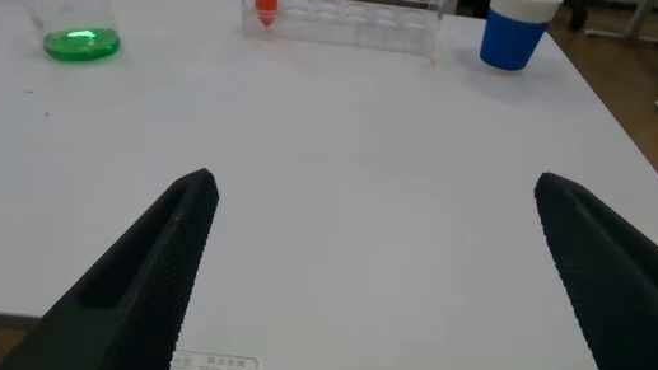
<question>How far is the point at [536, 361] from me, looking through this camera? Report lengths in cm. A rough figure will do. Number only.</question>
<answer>23</answer>
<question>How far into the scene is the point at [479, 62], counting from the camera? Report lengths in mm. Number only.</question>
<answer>522</answer>
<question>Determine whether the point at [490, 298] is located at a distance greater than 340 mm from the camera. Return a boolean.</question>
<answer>False</answer>
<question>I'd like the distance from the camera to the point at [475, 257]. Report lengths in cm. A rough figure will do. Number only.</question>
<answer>29</answer>
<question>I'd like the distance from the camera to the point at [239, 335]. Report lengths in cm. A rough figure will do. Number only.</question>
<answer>23</answer>
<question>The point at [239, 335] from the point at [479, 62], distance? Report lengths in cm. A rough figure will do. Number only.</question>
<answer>45</answer>
